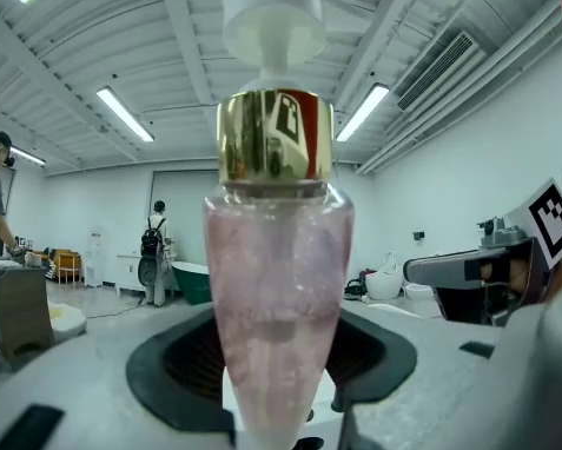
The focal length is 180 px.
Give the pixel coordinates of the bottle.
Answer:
[273,303]

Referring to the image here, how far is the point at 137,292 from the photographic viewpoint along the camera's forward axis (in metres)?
2.85

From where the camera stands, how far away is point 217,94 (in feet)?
6.55

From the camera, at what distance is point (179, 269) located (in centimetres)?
253.6

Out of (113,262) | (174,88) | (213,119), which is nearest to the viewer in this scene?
(174,88)

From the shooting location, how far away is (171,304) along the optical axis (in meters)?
2.57

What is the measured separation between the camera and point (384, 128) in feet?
9.32

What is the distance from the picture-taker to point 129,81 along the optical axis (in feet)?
4.54

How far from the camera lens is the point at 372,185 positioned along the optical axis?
4.07m

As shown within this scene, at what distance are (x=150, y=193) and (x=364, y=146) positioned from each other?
484.2 cm

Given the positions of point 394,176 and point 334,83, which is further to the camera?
point 394,176

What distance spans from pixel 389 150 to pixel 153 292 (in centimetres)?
490.1

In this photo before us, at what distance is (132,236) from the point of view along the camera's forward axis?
3.13 meters

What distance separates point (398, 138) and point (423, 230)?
5.417ft

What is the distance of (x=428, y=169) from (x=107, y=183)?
264.26 inches

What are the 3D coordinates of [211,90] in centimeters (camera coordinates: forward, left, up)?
(189.6, 90.7, 179.9)

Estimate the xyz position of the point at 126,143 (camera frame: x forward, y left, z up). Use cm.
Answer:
(256.4, 301.1, 158.4)

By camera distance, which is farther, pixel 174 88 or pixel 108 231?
pixel 108 231
